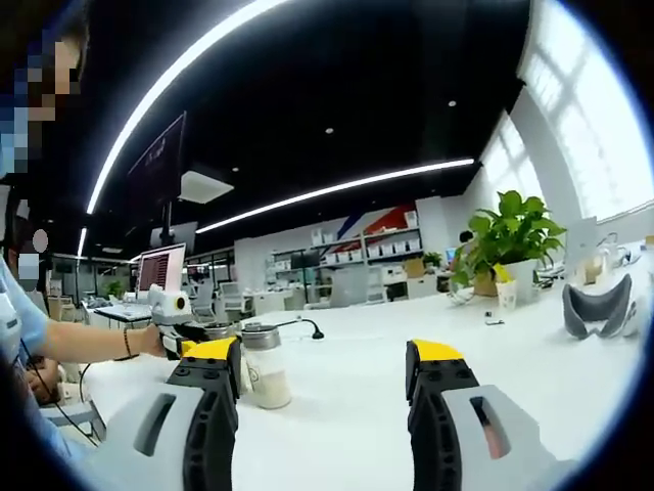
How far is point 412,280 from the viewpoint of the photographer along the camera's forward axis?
8.919 feet

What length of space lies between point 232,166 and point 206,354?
10.584 ft

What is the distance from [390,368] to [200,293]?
3.284m

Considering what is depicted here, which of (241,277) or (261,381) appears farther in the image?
(241,277)

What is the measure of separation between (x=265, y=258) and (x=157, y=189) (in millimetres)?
5005

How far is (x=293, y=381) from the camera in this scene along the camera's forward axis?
340 mm

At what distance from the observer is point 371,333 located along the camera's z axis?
59.9 centimetres

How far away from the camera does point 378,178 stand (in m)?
3.615

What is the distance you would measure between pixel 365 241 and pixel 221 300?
354.3 centimetres

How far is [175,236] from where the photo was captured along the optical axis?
5.857 feet

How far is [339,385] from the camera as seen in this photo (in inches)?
12.13

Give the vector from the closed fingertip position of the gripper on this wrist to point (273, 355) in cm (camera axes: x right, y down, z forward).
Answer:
(-8.1, 9.5, 13.4)

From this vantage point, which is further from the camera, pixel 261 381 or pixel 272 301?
pixel 272 301

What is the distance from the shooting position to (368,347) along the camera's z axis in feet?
1.590

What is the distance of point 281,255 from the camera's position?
216.09 inches

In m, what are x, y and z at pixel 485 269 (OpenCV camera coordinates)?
(0.560, 0.086, 0.598)

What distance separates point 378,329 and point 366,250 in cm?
466.1

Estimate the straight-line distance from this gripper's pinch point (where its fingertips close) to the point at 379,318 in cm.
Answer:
73.1

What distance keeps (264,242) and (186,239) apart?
3.800m

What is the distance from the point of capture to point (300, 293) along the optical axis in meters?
4.344

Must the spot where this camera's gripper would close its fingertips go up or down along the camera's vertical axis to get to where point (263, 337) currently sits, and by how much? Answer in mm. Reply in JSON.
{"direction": "down", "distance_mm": 67}

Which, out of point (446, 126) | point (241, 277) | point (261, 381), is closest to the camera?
point (261, 381)

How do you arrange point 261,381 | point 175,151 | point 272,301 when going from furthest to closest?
point 272,301
point 175,151
point 261,381

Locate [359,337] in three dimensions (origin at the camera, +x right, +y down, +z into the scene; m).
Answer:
(0.100, 0.270, 0.590)

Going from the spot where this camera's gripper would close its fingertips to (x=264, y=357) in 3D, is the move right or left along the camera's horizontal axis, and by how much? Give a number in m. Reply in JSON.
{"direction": "left", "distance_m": 0.093}

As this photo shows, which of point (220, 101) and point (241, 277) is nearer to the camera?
point (220, 101)

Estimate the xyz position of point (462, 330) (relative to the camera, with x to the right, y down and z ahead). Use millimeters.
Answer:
(341, 213, 427)
